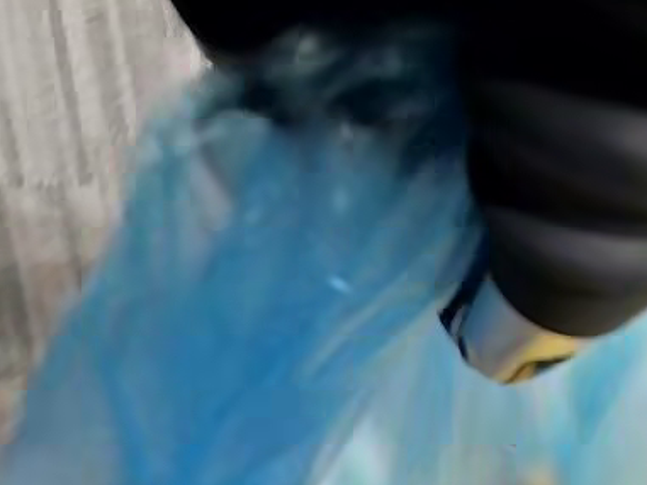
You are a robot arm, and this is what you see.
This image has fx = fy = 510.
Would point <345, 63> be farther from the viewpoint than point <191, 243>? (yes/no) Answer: No.
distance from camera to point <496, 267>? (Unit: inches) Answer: 3.0 inches.
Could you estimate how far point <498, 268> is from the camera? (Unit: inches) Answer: 2.9 inches.
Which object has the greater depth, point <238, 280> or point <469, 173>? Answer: Point <238, 280>.
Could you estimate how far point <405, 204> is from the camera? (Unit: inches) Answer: 3.2 inches.
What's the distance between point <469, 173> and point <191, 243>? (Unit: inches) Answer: 2.1 inches.
